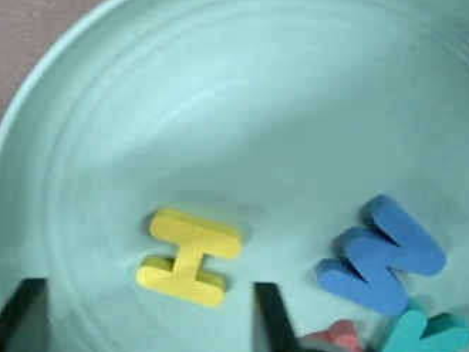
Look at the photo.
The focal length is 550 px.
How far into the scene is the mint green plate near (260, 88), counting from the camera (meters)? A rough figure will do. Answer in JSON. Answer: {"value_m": 0.18}
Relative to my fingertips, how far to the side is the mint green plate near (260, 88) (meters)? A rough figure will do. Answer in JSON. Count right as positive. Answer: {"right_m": 0.04}
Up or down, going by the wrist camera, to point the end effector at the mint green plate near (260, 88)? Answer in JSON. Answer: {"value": "up"}
